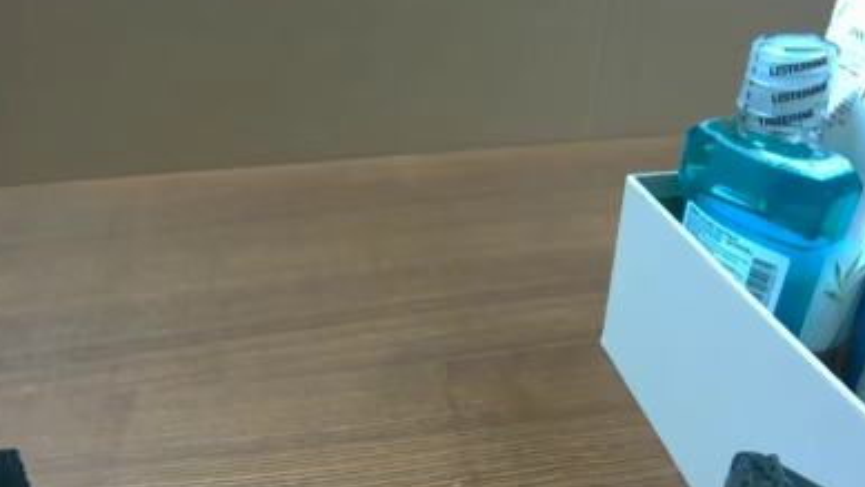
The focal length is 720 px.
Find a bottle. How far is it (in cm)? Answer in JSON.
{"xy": [768, 185], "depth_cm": 28.9}
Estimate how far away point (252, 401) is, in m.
0.364
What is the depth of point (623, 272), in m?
0.361
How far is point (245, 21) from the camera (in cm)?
55.6
